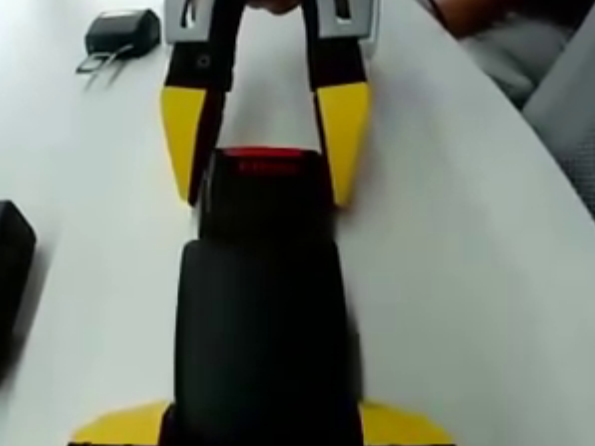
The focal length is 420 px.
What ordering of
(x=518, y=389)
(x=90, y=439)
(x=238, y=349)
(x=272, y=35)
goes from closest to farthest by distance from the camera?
(x=90, y=439) → (x=238, y=349) → (x=518, y=389) → (x=272, y=35)

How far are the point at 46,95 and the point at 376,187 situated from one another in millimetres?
226

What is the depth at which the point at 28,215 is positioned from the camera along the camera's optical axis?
0.173 metres

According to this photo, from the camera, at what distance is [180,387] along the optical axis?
0.100 metres

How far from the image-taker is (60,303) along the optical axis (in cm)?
14.5

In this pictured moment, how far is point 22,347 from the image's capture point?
5.15 inches

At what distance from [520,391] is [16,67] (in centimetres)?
39.3

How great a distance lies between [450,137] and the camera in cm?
22.8

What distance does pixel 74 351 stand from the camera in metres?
0.133

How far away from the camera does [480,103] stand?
10.08 inches

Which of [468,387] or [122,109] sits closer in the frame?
[468,387]

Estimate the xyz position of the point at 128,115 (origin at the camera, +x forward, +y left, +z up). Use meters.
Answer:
(0.229, 0.099, 0.063)

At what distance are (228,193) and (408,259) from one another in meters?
0.078

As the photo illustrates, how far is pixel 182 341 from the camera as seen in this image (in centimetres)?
10.8

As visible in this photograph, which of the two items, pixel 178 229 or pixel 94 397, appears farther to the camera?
pixel 178 229

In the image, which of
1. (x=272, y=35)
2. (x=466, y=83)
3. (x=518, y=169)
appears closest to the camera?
(x=518, y=169)

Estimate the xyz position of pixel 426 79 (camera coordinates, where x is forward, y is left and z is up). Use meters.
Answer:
(0.272, -0.091, 0.098)

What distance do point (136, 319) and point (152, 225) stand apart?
0.046m

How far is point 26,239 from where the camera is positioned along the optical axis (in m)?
0.147

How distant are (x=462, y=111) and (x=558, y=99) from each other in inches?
2.89

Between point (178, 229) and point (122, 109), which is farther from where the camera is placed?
point (122, 109)

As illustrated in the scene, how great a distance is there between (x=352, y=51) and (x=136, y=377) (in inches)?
5.87

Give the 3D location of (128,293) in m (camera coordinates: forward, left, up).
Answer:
(0.152, 0.064, -0.027)
